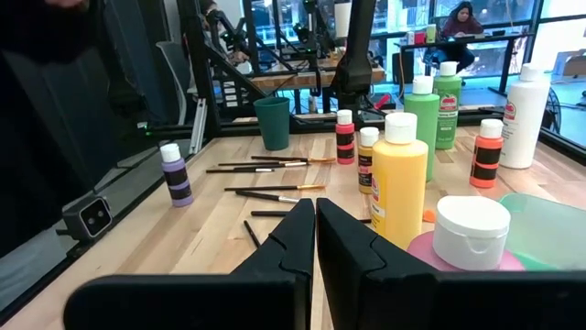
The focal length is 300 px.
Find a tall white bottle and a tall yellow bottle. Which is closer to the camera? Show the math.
Tall white bottle: at (529, 90), depth ≈ 44.0 cm
Tall yellow bottle: at (399, 151), depth ≈ 25.9 cm
Compare the depths: 25.9 < 44.0
Closer: tall yellow bottle
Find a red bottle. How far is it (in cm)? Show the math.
Position in the image: (344, 126)
Opposite edges: (344, 110), (346, 163)
Apparent span = √((346 − 344)² + (163 − 110)²) = 53 px
True span ≈ 10.1 cm
Depth = focal length × true span / apparent span = 300 × 10.1 / 53 = 57.2 cm
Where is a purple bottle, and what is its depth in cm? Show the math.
Position in the image: (174, 163)
Opposite edges: (168, 144), (183, 205)
Apparent span = √((183 − 168)² + (205 − 144)²) = 63 px
True span ≈ 10.2 cm
Depth = focal length × true span / apparent span = 300 × 10.2 / 63 = 48.6 cm
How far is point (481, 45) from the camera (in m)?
3.59
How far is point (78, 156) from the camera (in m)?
2.27
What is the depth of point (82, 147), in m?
2.31
